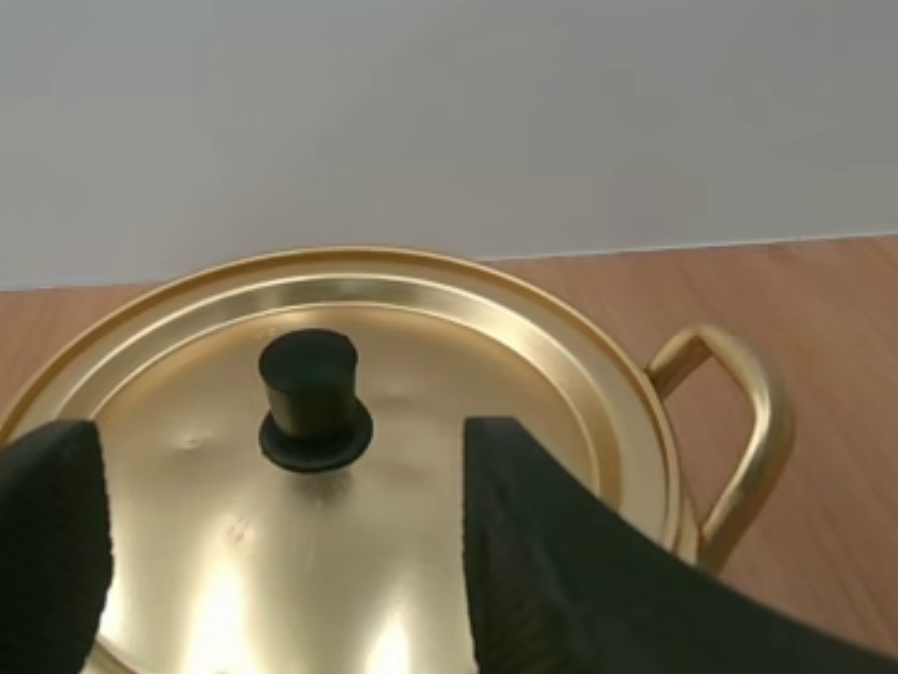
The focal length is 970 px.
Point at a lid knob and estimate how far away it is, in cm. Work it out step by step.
Location: (317, 426)
Edges: (315, 329), (315, 471)
Span in pixels = 471 - 329 = 142 px
Actual span ≈ 3.2 cm
Depth = focal length · actual span / span in pixels = 970 · 3.2 / 142 = 21.9 cm
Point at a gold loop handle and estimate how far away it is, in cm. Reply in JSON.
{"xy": [749, 488], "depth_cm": 21.5}
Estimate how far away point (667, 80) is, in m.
0.407
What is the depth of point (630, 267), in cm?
43.4
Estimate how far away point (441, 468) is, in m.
0.218
